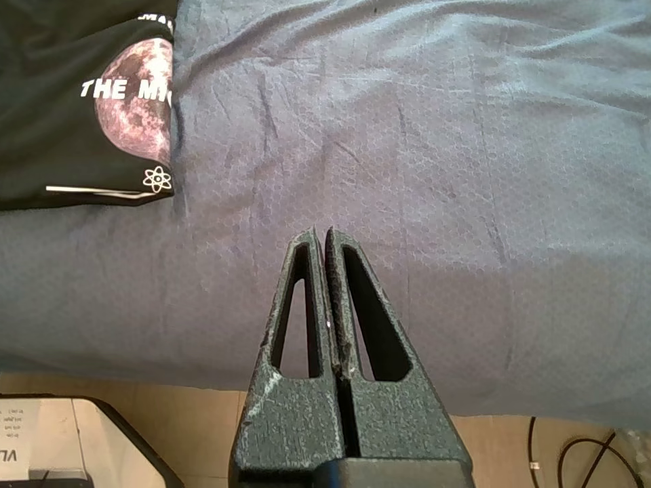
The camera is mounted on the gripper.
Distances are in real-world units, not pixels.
If I drew a straight line from the spot at <131, 179> to the spot at <100, 46>, how long would it be?
Answer: Approximately 14.1cm
Is the spot at <360, 192> less than 83cm away from where the picture was taken? True or false?
Answer: True
How far is the spot at <3, 219> from where the picture was taken?
Answer: Approximately 30.3cm
The spot at <100, 46>: more than 70cm from the lens or not? True or false?
Answer: False
Estimate the distance from the camera to the spot at <322, 24>.
Answer: Approximately 39.9cm
What's the depth of the spot at <533, 57> in this frame?
Answer: Approximately 40.2cm
So how far away from us is the spot at <460, 144> in this picture?
Answer: Approximately 36.1cm
